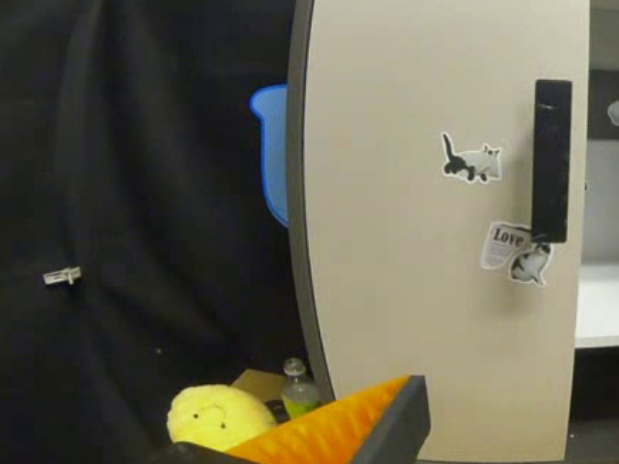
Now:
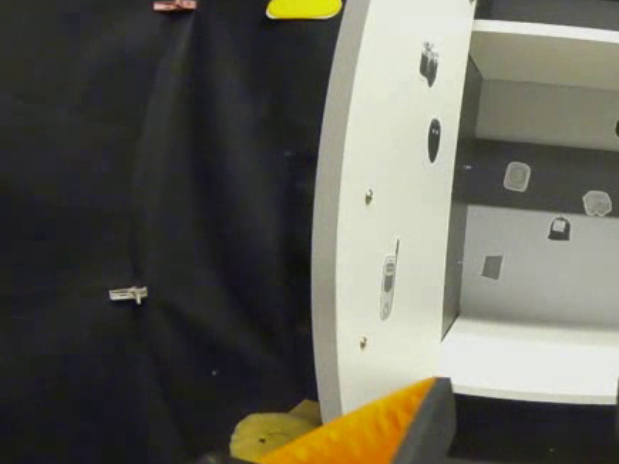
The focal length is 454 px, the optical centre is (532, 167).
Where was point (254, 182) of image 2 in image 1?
[171, 143]
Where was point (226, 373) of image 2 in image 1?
[171, 351]
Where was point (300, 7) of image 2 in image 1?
out of view
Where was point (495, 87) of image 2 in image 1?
hidden
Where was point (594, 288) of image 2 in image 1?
hidden
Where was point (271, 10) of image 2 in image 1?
out of view
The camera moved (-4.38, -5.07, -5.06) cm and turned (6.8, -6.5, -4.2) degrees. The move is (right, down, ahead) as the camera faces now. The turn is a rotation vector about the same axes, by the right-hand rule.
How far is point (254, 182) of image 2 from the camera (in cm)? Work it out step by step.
Same point in image 1: (171, 143)
Lens distortion: too large to triangulate
Estimated depth ≈ 79.8 cm
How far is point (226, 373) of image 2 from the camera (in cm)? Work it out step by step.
Same point in image 1: (171, 351)
Lens distortion: too large to triangulate
Estimated depth ≈ 78.3 cm
